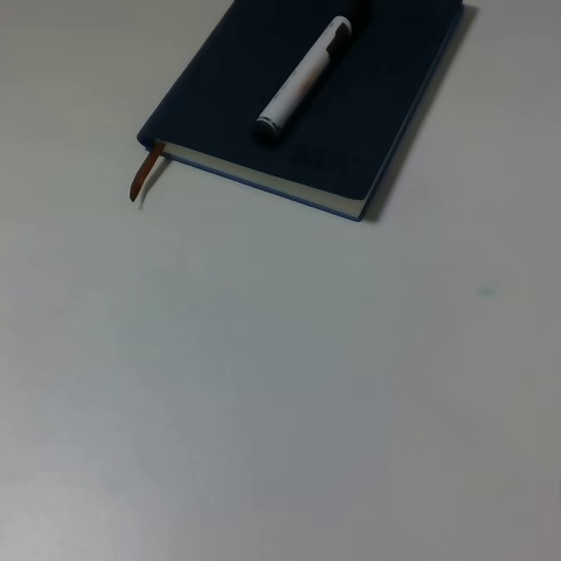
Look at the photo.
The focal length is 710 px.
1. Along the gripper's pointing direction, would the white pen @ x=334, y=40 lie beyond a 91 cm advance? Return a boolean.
False
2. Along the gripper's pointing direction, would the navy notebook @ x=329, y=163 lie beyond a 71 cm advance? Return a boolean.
False
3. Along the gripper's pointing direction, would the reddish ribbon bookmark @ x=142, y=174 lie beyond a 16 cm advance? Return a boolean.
True
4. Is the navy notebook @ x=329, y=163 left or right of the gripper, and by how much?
1.9 in to the right.
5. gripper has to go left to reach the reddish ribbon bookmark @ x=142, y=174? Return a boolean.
True
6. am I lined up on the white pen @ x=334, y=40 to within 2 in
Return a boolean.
False
